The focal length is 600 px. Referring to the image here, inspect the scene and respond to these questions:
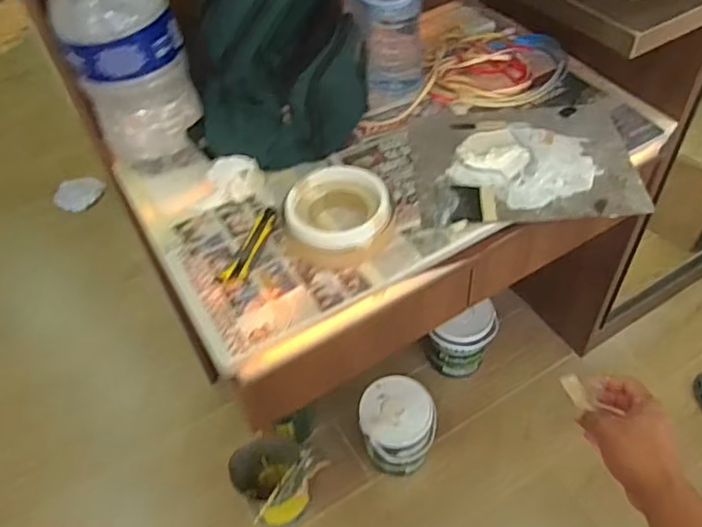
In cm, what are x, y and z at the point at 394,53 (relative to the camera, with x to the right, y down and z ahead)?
(8.5, -41.2, 118.4)

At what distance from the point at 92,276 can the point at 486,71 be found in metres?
1.569

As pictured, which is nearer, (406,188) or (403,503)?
(406,188)

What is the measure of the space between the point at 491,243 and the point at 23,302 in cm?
177.5

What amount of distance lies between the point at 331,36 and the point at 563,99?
478mm

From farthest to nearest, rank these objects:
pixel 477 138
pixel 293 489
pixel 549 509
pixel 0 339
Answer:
pixel 0 339
pixel 549 509
pixel 293 489
pixel 477 138

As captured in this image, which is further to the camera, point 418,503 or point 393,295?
point 418,503

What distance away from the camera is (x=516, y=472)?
1.489 metres

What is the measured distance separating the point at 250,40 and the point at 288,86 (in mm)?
112

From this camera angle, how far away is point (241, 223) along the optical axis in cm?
102.3

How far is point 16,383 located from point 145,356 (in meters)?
0.416

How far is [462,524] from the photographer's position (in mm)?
1458

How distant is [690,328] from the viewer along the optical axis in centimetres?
169.8

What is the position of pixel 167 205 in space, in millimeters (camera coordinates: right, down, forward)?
(-317, -101, 1046)

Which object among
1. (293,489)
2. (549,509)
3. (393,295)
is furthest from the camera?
(549,509)

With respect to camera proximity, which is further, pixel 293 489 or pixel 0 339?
pixel 0 339

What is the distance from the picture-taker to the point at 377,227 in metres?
0.929

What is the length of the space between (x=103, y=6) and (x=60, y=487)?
4.570 feet

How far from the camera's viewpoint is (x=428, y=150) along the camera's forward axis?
109.3 cm

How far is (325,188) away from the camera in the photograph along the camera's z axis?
0.980m

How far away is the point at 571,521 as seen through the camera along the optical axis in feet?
4.609

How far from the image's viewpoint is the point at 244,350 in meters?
0.851

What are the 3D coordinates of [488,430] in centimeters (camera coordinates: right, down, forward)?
(37.4, 45.3, 164.3)
